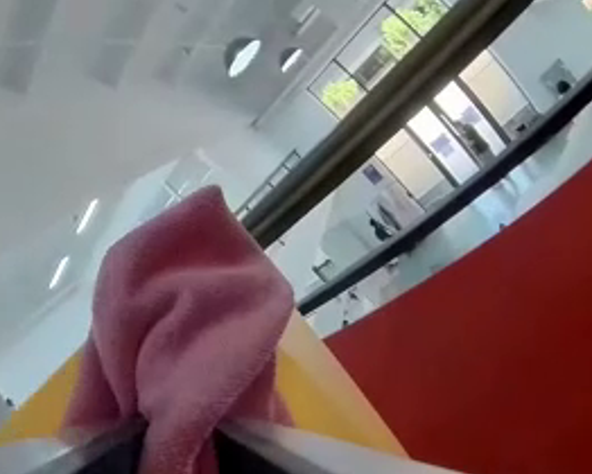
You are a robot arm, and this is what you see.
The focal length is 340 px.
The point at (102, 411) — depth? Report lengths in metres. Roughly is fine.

Around 0.09 m.

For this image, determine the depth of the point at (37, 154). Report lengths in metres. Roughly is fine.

Around 2.48 m.

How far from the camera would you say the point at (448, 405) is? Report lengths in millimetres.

Around 338 mm.

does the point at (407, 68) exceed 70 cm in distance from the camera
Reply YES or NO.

NO.

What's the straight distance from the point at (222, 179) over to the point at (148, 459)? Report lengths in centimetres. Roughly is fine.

Around 527 cm.

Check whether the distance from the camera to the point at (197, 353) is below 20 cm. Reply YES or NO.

YES.

